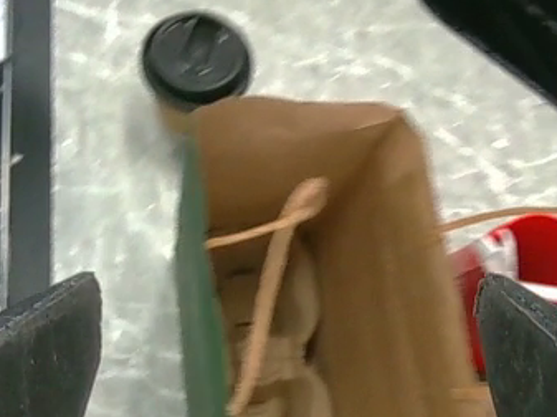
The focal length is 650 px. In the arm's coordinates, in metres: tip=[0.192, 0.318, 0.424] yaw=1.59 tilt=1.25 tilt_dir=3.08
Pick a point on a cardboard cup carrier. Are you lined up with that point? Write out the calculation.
Cardboard cup carrier: pixel (285, 394)
Where the gripper would land if it went straight down: (192, 408)
Offset right in the image ≈ 0.070 m
Offset up in the image ≈ 0.011 m
Image right, in the arm's axes = (cos(yaw), sin(yaw)) = (cos(1.59), sin(1.59)) = (-0.019, 1.000)
Image up, in the arm's axes = (-sin(yaw), cos(yaw)) = (-1.000, -0.019)
Move = offset right × image right + offset up × image up = 0.070 × (-0.019, 1.000) + 0.011 × (-1.000, -0.019) = (-0.012, 0.070) m
Goal = tip + move = (0.192, 0.318) + (-0.012, 0.070) = (0.180, 0.388) m
Length of the move = √((-0.012)² + 0.070²) = 0.071 m
Lined up (within 0.02 m)? 0.071 ≥ 0.02, so no
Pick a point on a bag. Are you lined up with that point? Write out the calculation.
Bag: pixel (316, 361)
Where the gripper would land if it went straight down: (192, 408)
Offset right in the image ≈ 0.094 m
Offset up in the image ≈ 0.036 m
Image right, in the arm's axes = (cos(yaw), sin(yaw)) = (cos(1.59), sin(1.59)) = (-0.019, 1.000)
Image up, in the arm's axes = (-sin(yaw), cos(yaw)) = (-1.000, -0.019)
Move = offset right × image right + offset up × image up = 0.094 × (-0.019, 1.000) + 0.036 × (-1.000, -0.019) = (-0.038, 0.093) m
Goal = tip + move = (0.192, 0.318) + (-0.038, 0.093) = (0.154, 0.411) m
Length of the move = √((-0.038)² + 0.093²) = 0.100 m
Lined up (within 0.02 m)? 0.100 ≥ 0.02, so no
